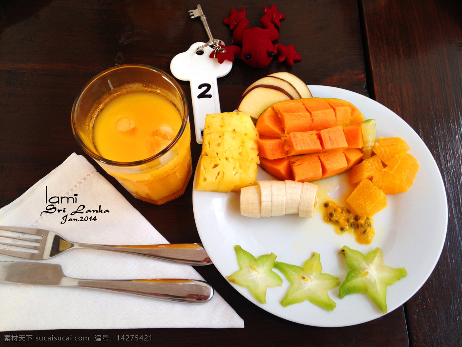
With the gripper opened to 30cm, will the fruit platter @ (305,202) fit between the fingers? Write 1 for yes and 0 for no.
1
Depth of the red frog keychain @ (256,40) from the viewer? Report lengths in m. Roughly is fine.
Approx. 0.35m.
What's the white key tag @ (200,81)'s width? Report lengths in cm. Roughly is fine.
Approx. 6cm.
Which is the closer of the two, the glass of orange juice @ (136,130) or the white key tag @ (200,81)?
The glass of orange juice.
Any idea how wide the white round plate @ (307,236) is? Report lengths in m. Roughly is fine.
Approx. 0.20m.
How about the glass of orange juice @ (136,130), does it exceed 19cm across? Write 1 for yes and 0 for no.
0
